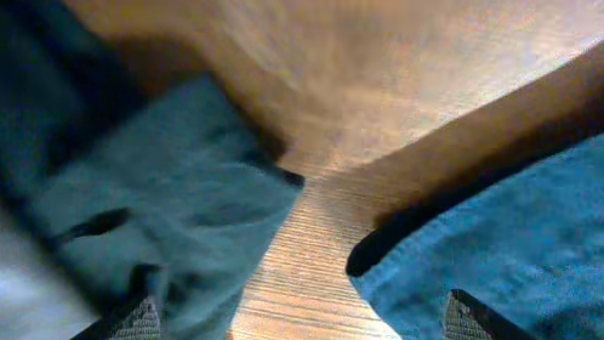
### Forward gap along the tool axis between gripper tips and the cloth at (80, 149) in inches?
1.5 inches

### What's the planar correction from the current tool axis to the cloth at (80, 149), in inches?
left 2.6 inches, then up 1.0 inches

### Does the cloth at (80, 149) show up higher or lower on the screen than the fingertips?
higher

